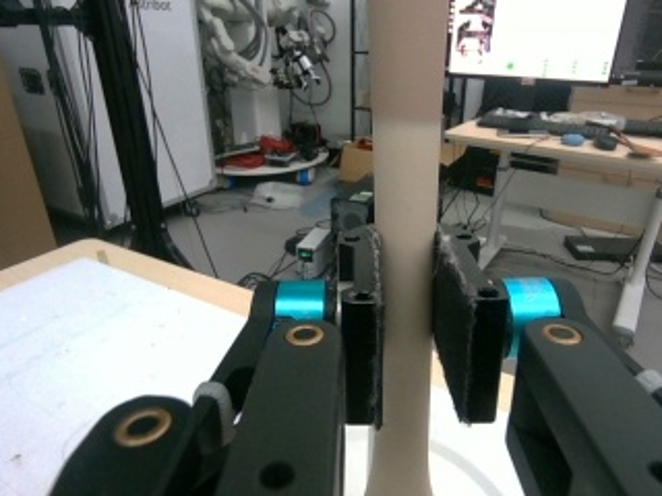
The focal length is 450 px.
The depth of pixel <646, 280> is 180 cm.
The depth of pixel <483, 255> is 198 cm.
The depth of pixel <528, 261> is 198 cm.
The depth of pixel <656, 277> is 180 cm.
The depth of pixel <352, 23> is 322 cm.
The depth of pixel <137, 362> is 49 cm.
